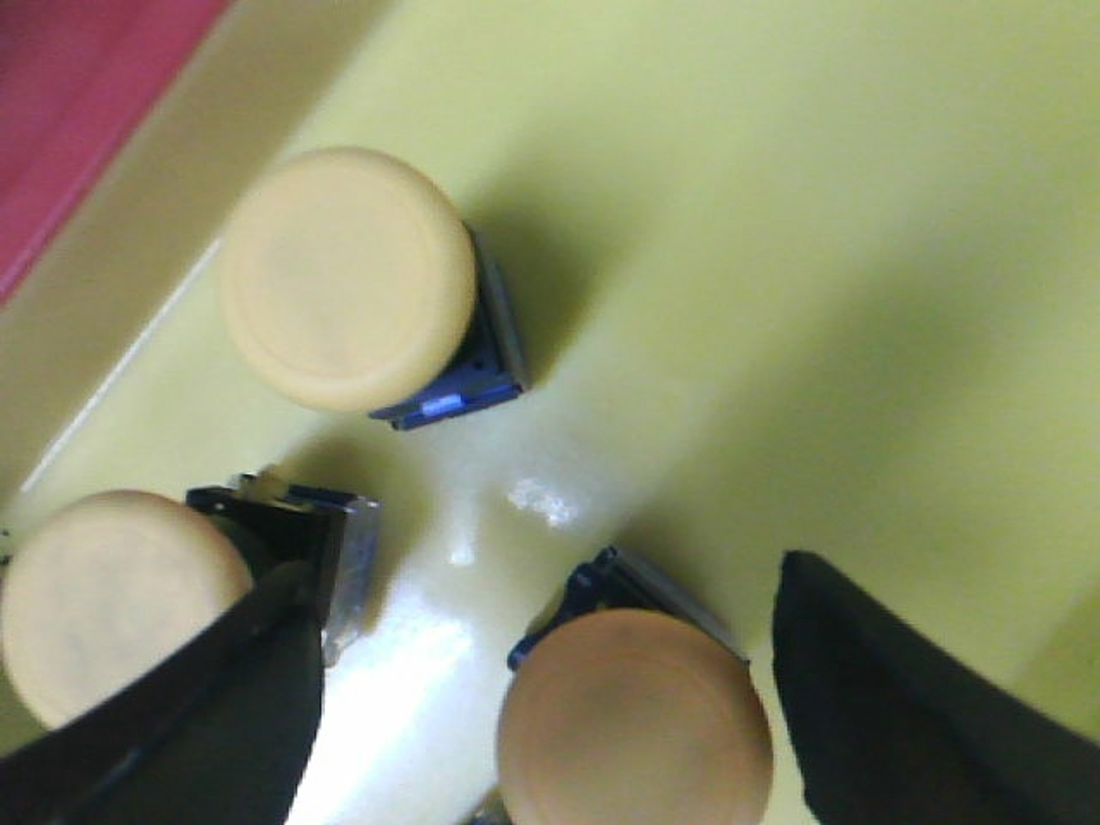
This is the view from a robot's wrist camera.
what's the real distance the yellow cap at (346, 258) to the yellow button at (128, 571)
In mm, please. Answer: Best guess: 55 millimetres.
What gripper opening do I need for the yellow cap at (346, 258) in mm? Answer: I'd say 37 millimetres.
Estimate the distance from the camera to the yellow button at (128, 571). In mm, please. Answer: Around 124 millimetres.
